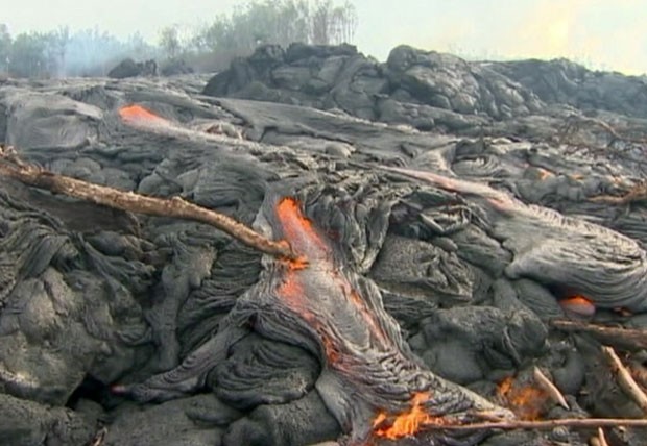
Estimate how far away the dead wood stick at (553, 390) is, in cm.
556.2
